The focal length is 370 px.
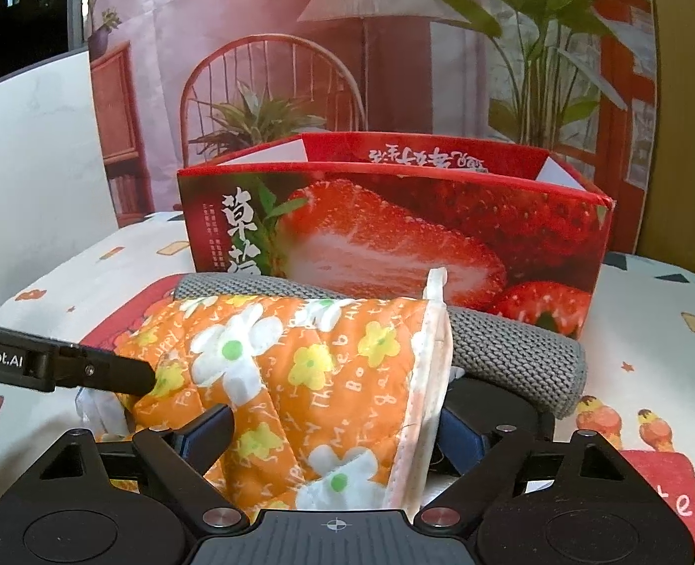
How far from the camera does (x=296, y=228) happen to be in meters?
0.248

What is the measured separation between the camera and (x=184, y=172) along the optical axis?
0.851 feet

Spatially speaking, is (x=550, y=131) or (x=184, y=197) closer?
(x=184, y=197)

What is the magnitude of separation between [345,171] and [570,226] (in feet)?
0.450

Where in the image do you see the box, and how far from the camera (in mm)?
[400,212], 220 mm

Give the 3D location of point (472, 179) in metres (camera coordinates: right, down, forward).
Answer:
(0.070, -0.059, 0.195)

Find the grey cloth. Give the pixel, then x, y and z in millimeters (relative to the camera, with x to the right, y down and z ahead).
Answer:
[514,356], at (93, 40, 189)

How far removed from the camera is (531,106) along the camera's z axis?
1.641 ft

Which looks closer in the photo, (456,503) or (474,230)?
(456,503)

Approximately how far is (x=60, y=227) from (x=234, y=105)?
762mm

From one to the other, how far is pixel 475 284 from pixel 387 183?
0.082 meters

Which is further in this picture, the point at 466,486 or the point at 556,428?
the point at 556,428

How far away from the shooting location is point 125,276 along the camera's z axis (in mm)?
400

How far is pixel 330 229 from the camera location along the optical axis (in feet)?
0.788

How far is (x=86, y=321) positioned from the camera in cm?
31.4

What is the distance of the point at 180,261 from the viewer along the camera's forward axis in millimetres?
428

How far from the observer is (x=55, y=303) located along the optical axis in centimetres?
35.0

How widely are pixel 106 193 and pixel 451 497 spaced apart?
1145mm

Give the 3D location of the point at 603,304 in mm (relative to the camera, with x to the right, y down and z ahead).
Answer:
(260, 16, 312)
